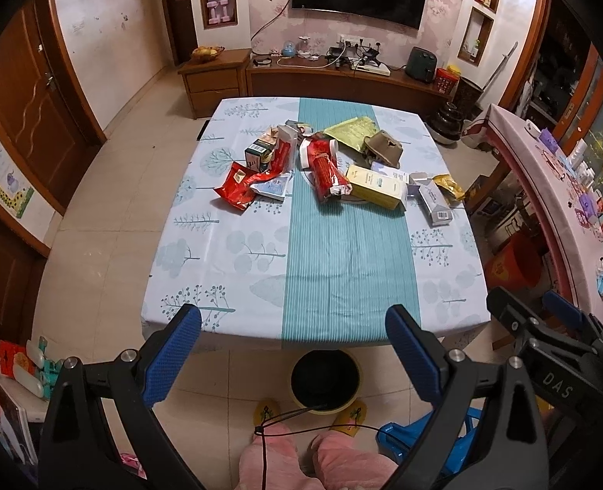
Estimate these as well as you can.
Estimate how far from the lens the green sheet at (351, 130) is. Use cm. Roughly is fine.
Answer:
57 centimetres.
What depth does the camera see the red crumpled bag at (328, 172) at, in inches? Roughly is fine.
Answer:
18 inches.
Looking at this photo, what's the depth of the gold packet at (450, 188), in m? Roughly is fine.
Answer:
0.50 metres.
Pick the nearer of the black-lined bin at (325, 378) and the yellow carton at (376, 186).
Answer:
The yellow carton.
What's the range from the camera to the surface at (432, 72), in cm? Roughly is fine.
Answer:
160 centimetres.
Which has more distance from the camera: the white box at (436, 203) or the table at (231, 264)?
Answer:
The white box.
